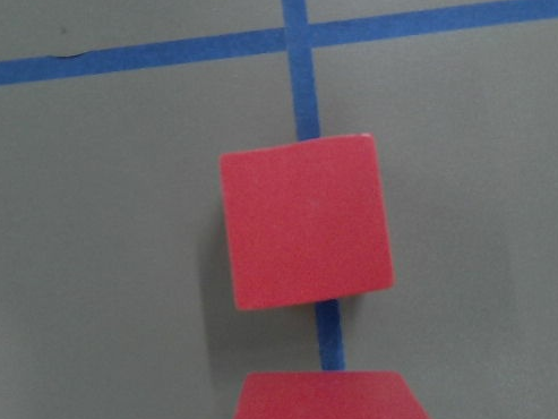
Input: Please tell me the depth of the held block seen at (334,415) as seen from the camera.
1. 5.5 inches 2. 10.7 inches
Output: 1
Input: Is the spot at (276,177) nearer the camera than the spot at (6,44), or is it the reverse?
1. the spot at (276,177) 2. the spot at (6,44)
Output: 1
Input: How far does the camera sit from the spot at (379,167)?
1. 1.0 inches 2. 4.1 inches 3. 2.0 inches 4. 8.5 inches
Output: 4
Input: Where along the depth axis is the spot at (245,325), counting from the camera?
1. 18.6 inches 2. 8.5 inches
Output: 2
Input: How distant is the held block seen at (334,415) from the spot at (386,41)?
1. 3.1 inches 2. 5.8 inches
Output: 2
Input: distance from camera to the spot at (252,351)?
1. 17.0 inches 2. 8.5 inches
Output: 2
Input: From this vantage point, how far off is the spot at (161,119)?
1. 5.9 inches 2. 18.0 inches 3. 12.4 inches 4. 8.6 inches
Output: 4
